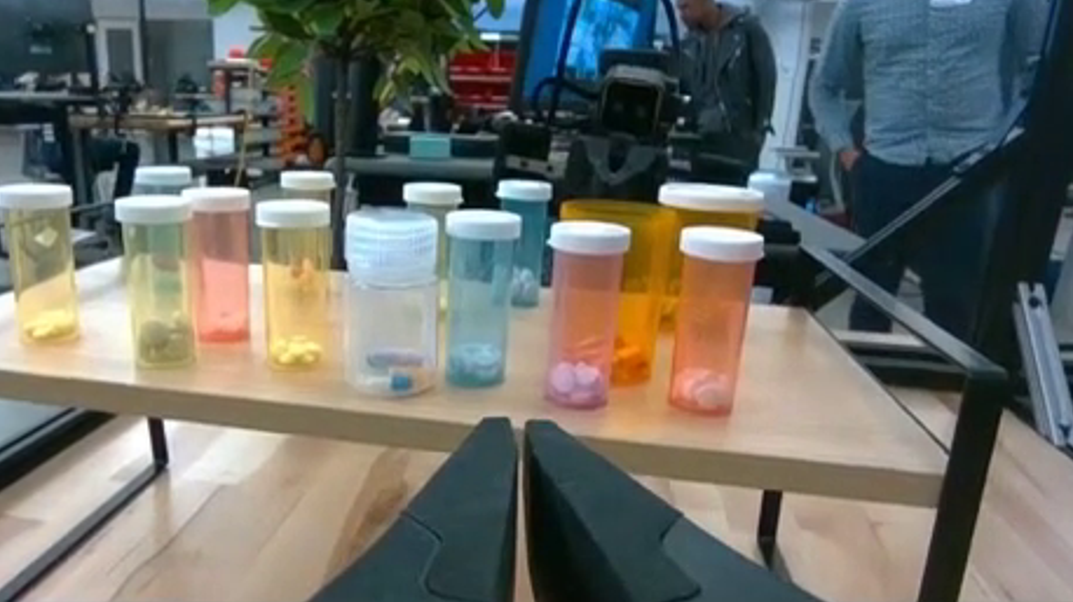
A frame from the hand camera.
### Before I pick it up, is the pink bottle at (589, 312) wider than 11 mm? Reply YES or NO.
YES.

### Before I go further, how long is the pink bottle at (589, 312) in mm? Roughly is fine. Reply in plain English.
It measures roughly 66 mm.

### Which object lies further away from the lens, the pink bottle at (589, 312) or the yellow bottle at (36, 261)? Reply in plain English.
The yellow bottle is deeper.

